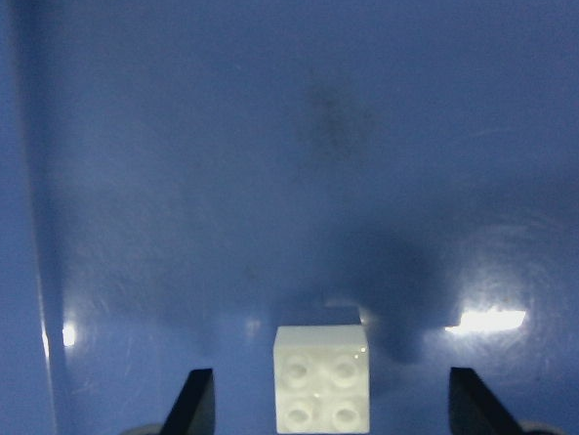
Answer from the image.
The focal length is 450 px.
Which is farther out, the point at [326, 24] or the point at [142, 382]?
the point at [142, 382]
Taking 10 centimetres as the threshold, is the tray floor at [326, 128] beyond it from the camera?
yep
The point at [326, 24] to the tray floor at [326, 128], how far?
3.7 centimetres
